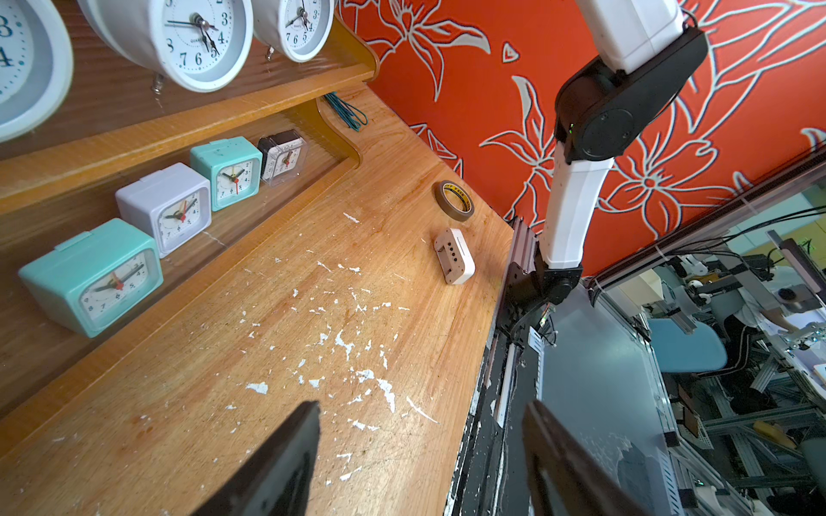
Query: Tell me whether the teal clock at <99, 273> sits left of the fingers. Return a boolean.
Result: True
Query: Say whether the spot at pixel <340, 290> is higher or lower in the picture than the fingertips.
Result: Higher
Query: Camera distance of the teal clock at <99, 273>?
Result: 19.2 centimetres
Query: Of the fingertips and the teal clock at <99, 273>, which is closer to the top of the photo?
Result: The teal clock at <99, 273>
